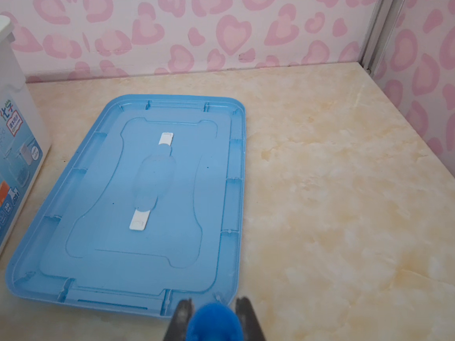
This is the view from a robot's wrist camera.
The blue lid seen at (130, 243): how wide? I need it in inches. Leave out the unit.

9.8

